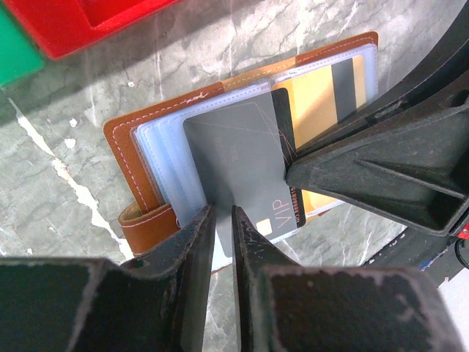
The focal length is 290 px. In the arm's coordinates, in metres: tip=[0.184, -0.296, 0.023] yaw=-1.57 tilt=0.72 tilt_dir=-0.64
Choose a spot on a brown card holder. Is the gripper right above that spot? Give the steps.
Brown card holder: pixel (149, 221)
Spot straight below the gripper: (232, 210)
Error right in the picture ≈ -0.043 m
Error up in the picture ≈ 0.005 m (as if seen from straight overhead; perspective puts the point's pixel below the landing spot)
Picture right, in the arm's axes = (cos(yaw), sin(yaw)) = (cos(-1.57), sin(-1.57)) = (0.001, -1.000)
Picture up, in the arm's axes = (-sin(yaw), cos(yaw)) = (1.000, 0.001)
Move = error right · picture right + error up · picture up = -0.043 · (0.001, -1.000) + 0.005 · (1.000, 0.001) = (0.005, 0.043) m
New position = tip + move = (0.184, -0.296) + (0.005, 0.043) = (0.189, -0.253) m
Length of the move = √(0.005² + 0.043²) = 0.043 m
Lined up (within 0.02 m)? 0.043 ≥ 0.02, so no
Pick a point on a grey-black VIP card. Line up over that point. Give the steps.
Grey-black VIP card: pixel (242, 152)
Spot straight below the gripper: (232, 210)
Error right in the picture ≈ 0.005 m
Error up in the picture ≈ 0.032 m
Picture right, in the arm's axes = (cos(yaw), sin(yaw)) = (cos(-1.57), sin(-1.57)) = (0.001, -1.000)
Picture up, in the arm's axes = (-sin(yaw), cos(yaw)) = (1.000, 0.001)
Move = error right · picture right + error up · picture up = 0.005 · (0.001, -1.000) + 0.032 · (1.000, 0.001) = (0.032, -0.005) m
New position = tip + move = (0.184, -0.296) + (0.032, -0.005) = (0.216, -0.301) m
Length of the move = √(0.032² + (-0.005)²) = 0.032 m
Lined up already (within 0.02 m)? 0.032 ≥ 0.02, so no
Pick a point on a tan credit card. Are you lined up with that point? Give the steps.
Tan credit card: pixel (327, 93)
Spot straight below the gripper: (232, 210)
Error right in the picture ≈ 0.056 m
Error up in the picture ≈ 0.059 m
Picture right, in the arm's axes = (cos(yaw), sin(yaw)) = (cos(-1.57), sin(-1.57)) = (0.001, -1.000)
Picture up, in the arm's axes = (-sin(yaw), cos(yaw)) = (1.000, 0.001)
Move = error right · picture right + error up · picture up = 0.056 · (0.001, -1.000) + 0.059 · (1.000, 0.001) = (0.059, -0.056) m
New position = tip + move = (0.184, -0.296) + (0.059, -0.056) = (0.243, -0.352) m
Length of the move = √(0.059² + (-0.056)²) = 0.081 m
Lined up (within 0.02 m)? 0.081 ≥ 0.02, so no
